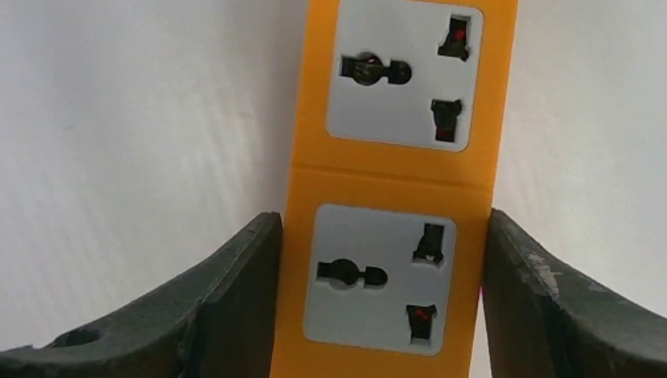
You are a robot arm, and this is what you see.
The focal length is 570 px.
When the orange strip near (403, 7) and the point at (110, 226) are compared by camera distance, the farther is the point at (110, 226).
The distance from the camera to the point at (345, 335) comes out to 14.0 cm.
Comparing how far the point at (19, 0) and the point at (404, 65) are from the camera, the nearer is the point at (404, 65).
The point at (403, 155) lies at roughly 13.2 cm from the camera.
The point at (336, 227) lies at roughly 13.6 cm from the camera.
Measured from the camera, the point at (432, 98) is 13.0 cm away.
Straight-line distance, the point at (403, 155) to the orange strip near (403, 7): 3.4 cm.
